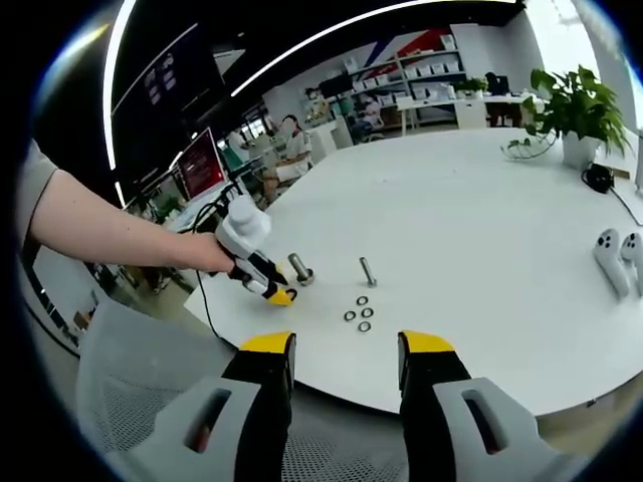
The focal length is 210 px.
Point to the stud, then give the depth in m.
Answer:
(299,269), 0.390 m

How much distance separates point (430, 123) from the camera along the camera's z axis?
13.756ft

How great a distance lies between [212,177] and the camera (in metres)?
0.734

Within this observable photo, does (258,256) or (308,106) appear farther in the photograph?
(308,106)

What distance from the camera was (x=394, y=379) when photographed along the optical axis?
213 mm

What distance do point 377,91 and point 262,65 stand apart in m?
2.918

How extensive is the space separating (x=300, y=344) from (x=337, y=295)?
105 millimetres

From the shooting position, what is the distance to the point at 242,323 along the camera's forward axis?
38.1 cm

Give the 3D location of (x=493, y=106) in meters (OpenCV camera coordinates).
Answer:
(2.622, -2.269, 2.301)

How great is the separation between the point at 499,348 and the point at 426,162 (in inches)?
25.72

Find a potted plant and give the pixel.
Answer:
(578, 105)

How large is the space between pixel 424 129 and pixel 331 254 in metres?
4.735

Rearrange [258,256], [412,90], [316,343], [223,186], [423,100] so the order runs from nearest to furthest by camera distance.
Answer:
[316,343]
[258,256]
[223,186]
[423,100]
[412,90]

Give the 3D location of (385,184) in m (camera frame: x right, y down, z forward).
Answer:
(0.148, -0.179, 0.638)

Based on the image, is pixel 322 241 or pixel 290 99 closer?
pixel 322 241

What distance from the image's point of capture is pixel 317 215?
0.633 meters

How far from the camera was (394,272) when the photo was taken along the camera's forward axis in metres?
0.351

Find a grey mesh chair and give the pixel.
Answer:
[131,392]

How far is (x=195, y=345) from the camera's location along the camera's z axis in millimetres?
371

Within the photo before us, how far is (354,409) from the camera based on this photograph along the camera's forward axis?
0.654 ft
